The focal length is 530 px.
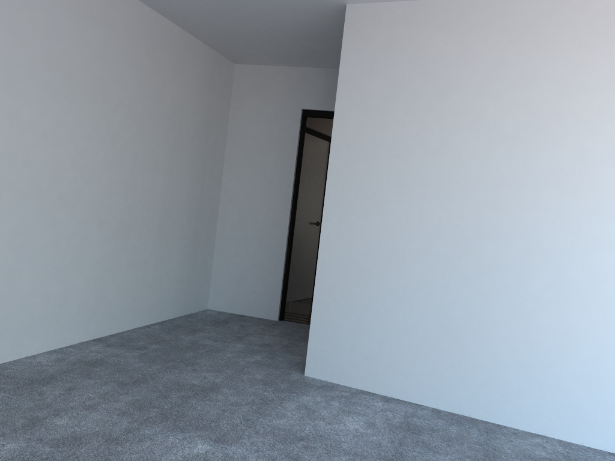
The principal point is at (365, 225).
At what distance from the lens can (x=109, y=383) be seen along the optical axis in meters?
2.99

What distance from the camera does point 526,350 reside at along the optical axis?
3.01m

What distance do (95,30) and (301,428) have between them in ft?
9.44

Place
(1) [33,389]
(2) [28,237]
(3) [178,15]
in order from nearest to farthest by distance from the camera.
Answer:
(1) [33,389], (2) [28,237], (3) [178,15]

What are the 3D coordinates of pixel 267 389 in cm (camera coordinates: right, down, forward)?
(-59, 99, 319)

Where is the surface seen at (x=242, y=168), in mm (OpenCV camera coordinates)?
(-1231, -571, 5302)

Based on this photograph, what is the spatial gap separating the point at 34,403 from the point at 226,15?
289 centimetres

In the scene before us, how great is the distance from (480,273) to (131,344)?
254 centimetres

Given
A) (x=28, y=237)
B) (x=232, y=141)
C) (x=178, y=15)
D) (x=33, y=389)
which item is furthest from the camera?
(x=232, y=141)

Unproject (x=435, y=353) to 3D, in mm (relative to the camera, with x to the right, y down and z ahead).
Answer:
(422, 778, 3210)

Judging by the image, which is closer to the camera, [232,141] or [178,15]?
[178,15]

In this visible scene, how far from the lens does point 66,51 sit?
331 cm

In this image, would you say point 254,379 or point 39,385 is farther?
point 254,379

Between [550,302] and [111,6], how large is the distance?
3.46m

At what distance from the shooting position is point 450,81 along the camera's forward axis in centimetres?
323

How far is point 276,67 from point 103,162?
2.12 metres

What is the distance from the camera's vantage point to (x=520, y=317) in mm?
3028

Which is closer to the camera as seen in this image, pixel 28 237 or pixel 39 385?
pixel 39 385

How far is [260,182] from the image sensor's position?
17.2ft

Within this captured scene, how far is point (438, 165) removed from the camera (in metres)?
3.24

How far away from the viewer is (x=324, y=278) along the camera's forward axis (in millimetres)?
3516

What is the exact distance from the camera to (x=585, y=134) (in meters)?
2.93

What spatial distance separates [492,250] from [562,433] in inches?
42.3
